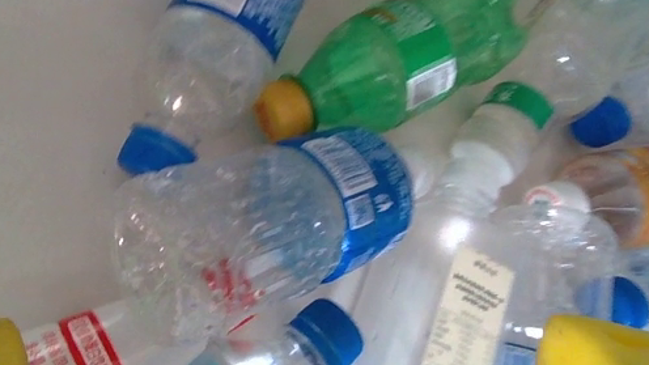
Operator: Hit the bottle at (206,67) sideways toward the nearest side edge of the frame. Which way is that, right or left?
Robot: left
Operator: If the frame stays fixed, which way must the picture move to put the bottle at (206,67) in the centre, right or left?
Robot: right
